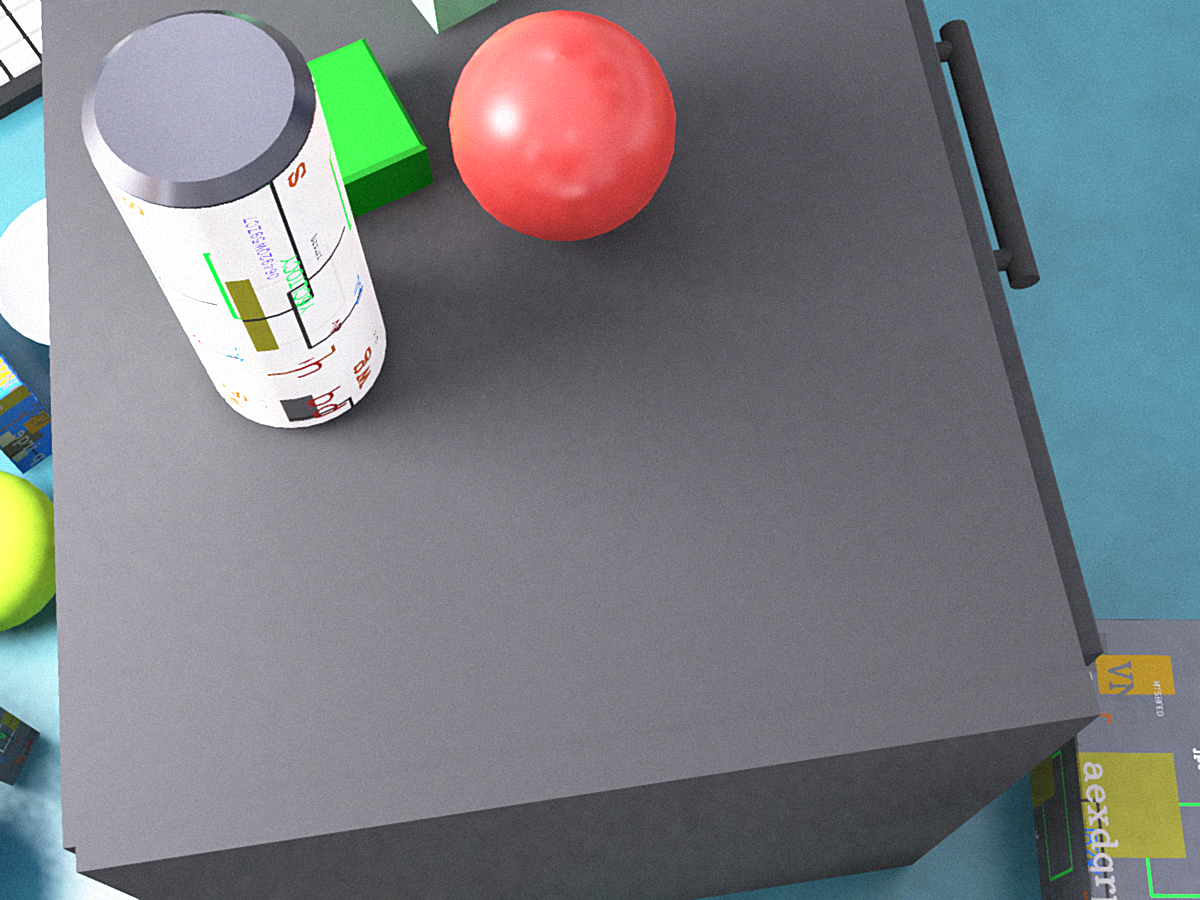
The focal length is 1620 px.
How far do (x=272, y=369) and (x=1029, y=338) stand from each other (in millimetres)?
493

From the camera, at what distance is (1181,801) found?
0.656m

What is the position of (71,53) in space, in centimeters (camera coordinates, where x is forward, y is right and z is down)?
(52.9, -17.3, -13.0)

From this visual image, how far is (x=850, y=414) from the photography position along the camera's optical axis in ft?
1.572

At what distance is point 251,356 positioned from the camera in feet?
1.405

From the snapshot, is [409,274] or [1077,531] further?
[1077,531]

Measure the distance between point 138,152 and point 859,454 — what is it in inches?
8.79

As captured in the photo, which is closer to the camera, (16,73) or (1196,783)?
(1196,783)

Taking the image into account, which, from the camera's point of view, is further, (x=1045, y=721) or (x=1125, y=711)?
(x=1125, y=711)

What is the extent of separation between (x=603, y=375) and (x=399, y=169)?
89 mm

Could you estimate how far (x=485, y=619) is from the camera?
456 millimetres

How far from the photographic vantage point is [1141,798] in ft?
2.152

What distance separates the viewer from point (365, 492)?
0.471m

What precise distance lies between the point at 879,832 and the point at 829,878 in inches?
5.03

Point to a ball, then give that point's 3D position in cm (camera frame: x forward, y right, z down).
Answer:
(562, 125), at (44.5, -1.0, -8.9)

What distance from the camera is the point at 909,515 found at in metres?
0.467

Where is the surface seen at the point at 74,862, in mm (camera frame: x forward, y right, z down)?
(725, -236, 185)

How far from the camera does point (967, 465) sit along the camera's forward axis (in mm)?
473
